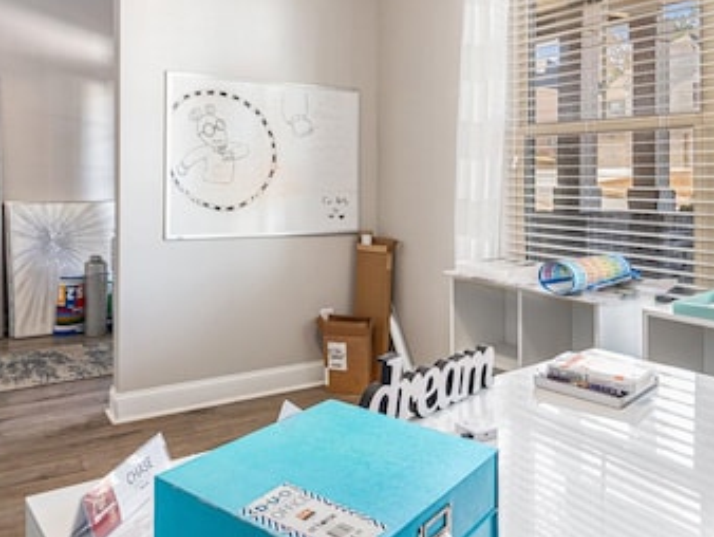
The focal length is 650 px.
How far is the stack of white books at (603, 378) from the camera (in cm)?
138.7
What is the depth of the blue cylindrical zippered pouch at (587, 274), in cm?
220.7
